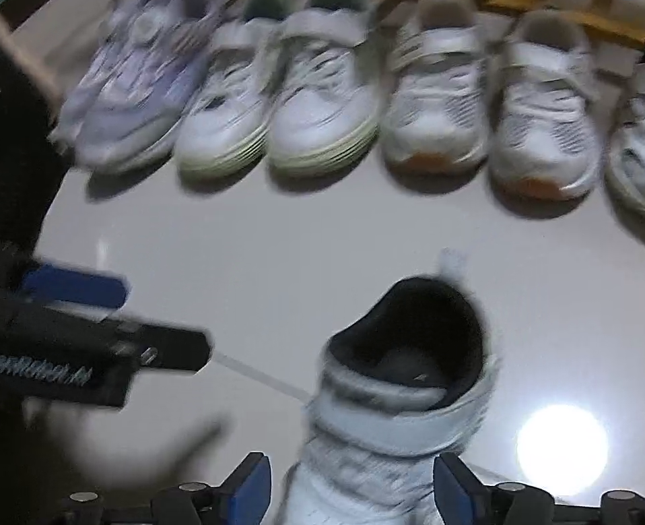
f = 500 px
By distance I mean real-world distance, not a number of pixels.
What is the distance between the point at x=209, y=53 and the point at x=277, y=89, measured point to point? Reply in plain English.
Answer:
It comes to 2.4 inches.
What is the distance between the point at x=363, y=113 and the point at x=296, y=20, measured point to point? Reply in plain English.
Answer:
It comes to 3.4 inches.
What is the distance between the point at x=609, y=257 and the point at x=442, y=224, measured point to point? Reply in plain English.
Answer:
It comes to 4.1 inches.
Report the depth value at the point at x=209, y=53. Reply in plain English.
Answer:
I'd estimate 14.3 inches.
